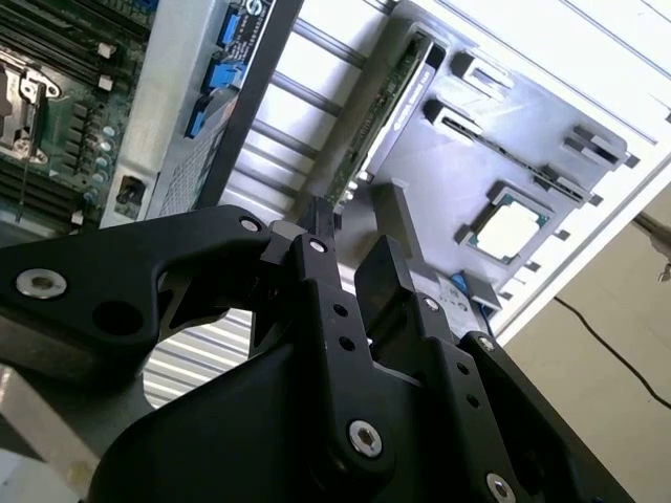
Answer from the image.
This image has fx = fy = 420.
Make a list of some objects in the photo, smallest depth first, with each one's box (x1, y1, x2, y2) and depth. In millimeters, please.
green motherboard: [0, 0, 155, 236]; 281 mm
CPU processor: [460, 187, 551, 265]; 347 mm

